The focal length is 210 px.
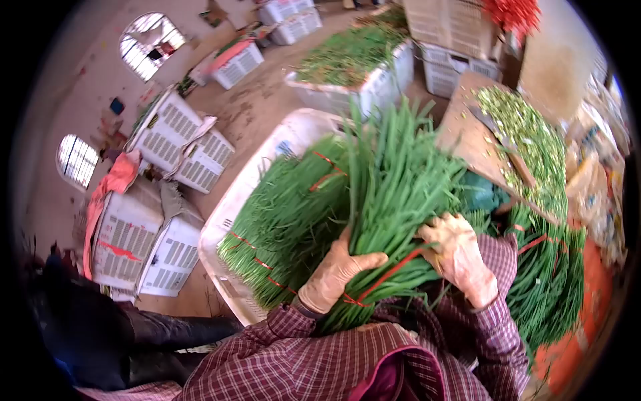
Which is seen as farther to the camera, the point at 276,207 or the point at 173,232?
the point at 173,232

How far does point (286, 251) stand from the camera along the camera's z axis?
0.561 meters

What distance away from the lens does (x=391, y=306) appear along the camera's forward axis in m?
0.418

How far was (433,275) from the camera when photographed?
0.979 feet

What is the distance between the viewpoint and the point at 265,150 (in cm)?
72.9

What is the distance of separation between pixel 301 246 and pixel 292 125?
471 millimetres

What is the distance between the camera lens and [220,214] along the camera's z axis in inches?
26.97

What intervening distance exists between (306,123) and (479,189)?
0.664m

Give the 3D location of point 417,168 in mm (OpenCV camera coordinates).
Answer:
(131, -48, 270)

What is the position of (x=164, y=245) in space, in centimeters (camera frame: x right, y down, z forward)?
(-85.0, 23.1, 81.3)

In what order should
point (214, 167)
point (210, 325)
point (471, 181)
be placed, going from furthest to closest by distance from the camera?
1. point (214, 167)
2. point (210, 325)
3. point (471, 181)

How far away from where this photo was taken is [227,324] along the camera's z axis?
2.047ft

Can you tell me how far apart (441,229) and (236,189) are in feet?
2.170

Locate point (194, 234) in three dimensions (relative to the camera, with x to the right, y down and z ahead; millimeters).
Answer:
(-766, 192, 1006)

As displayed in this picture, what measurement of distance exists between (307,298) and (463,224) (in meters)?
0.266

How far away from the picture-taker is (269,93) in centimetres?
162.9

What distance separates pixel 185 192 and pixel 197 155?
0.351 m

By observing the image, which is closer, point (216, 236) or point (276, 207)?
point (276, 207)

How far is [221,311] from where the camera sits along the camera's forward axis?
2.889 ft

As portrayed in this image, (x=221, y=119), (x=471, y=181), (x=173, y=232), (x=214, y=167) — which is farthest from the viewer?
(x=221, y=119)

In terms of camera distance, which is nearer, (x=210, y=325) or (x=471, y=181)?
(x=471, y=181)

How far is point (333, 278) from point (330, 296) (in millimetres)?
32

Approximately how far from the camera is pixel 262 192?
742 mm
